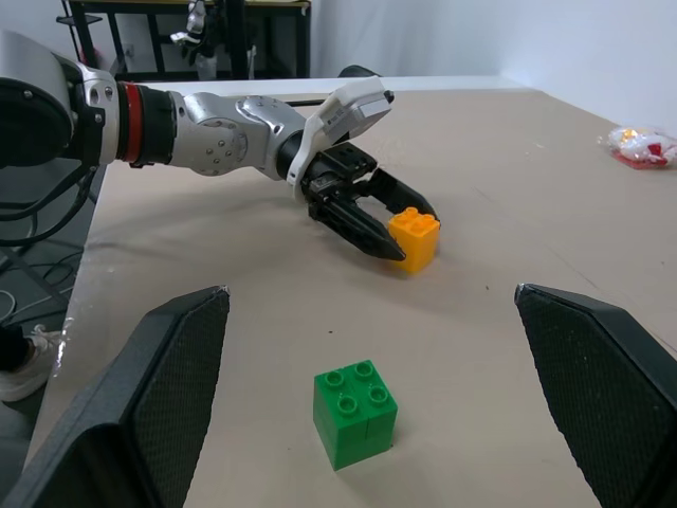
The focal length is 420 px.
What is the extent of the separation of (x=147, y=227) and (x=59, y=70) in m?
0.138

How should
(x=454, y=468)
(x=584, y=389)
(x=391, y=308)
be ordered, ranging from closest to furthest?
(x=584, y=389) < (x=454, y=468) < (x=391, y=308)

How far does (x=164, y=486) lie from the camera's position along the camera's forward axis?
0.065 meters

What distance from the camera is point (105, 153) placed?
0.299 m

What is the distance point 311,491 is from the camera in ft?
0.638

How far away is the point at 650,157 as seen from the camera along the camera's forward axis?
0.549 m

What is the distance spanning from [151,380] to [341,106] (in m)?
0.274

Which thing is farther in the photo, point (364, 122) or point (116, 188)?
point (116, 188)

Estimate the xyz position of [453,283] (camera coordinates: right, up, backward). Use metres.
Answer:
(0.093, -0.023, -0.324)

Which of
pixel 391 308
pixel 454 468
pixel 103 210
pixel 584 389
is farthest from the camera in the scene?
pixel 103 210

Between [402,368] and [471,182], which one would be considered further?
[471,182]

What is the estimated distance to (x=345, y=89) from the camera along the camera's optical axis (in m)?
0.301

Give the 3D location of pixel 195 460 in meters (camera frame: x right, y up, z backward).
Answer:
(-0.026, -0.039, -0.078)

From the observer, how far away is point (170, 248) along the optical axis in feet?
1.123

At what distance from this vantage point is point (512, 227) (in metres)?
0.403

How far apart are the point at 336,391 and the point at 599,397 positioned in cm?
14.2

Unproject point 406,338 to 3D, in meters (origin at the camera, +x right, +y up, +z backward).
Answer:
(0.049, -0.056, -0.274)

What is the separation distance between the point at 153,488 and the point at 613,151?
69.7 cm

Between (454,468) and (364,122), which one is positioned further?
(364,122)

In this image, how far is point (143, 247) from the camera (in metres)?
0.341

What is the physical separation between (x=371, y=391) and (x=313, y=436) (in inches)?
1.79

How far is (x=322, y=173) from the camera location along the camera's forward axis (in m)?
0.332

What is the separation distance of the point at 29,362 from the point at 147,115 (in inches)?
39.30
